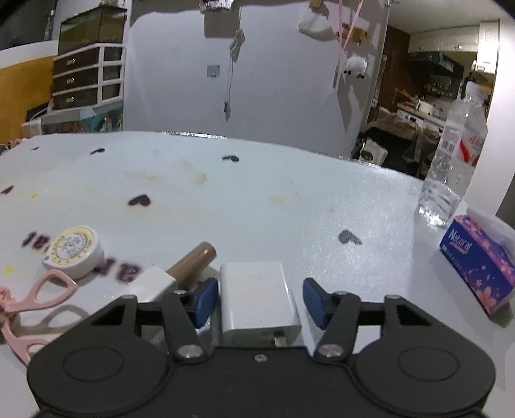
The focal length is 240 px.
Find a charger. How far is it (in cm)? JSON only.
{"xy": [257, 297], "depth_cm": 13.3}
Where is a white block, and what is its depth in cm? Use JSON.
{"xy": [151, 284], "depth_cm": 12.3}
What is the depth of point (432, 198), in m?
0.285
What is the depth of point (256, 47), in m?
0.762
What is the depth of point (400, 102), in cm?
233.8
